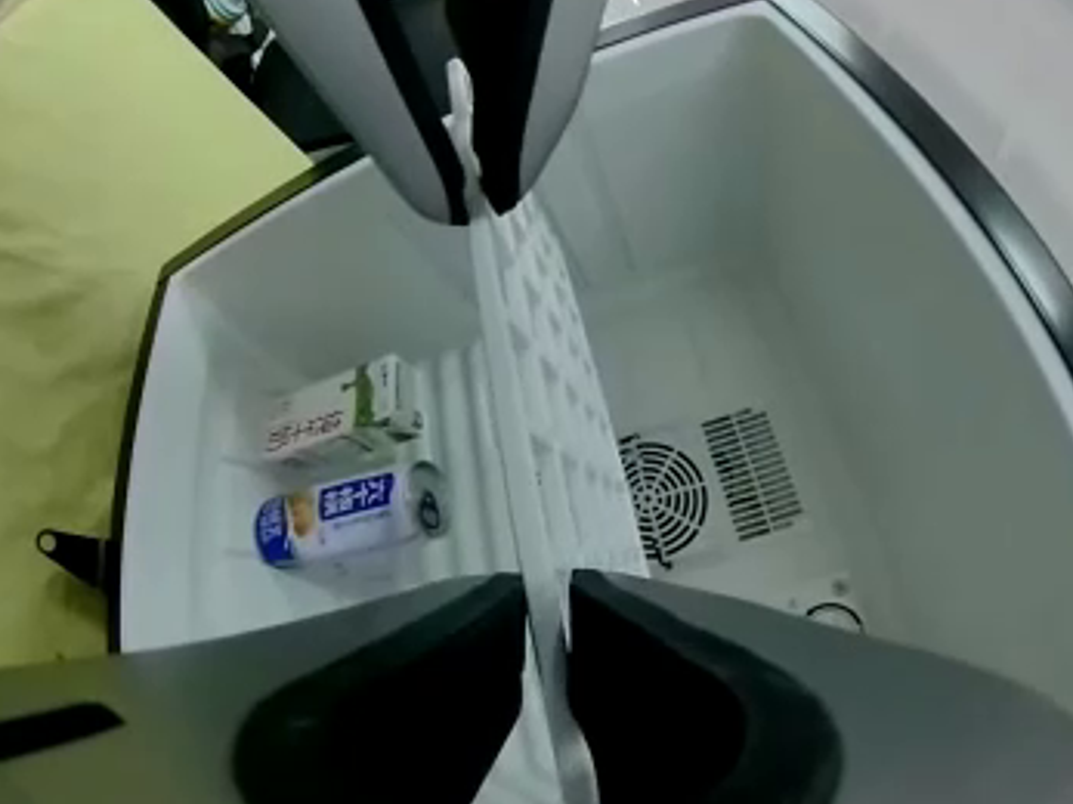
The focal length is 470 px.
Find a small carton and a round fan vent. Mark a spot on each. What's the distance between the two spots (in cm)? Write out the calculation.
Small carton: at (344, 415), depth ≈ 29.8 cm
Round fan vent: at (691, 483), depth ≈ 30.9 cm
Offset in the image plane ≈ 24.1 cm
Depth offset = 30.9 - 29.8 = 1.1 cm
Distance = √(offset in the image plane² + depth offset²) = √(24.1² + 1.1²) = 24.1 cm
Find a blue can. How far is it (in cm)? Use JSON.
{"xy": [329, 524], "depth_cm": 26.2}
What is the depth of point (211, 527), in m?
0.25
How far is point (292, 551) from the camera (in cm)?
26.6
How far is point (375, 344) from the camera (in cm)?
36.7
